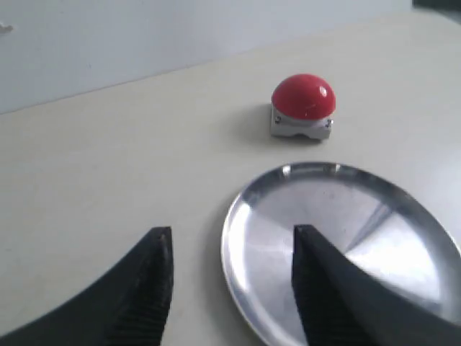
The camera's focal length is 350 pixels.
### Is the red button more than 20 cm wide? (yes/no)
no

### Regarding the picture, is the red button down or up from the plate seen at (370, 219)?
up

